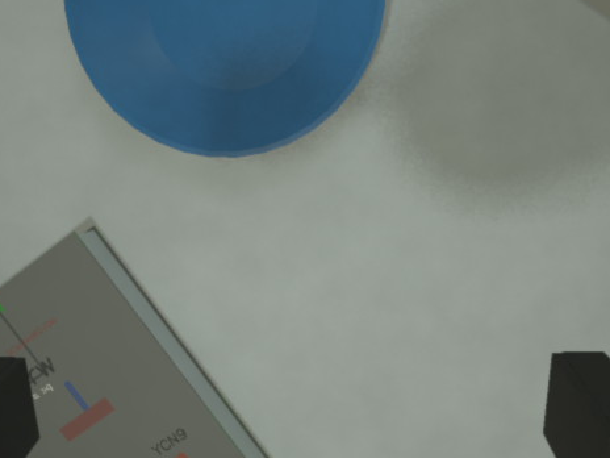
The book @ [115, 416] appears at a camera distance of 12.8 inches.
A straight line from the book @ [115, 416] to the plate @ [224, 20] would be 8.4 inches long.
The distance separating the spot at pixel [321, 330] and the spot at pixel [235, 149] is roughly 4.2 inches.
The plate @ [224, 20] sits 12.1 inches from the camera.
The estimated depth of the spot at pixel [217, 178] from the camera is 12.7 inches.
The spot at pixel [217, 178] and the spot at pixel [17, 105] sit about 4.5 inches from each other.
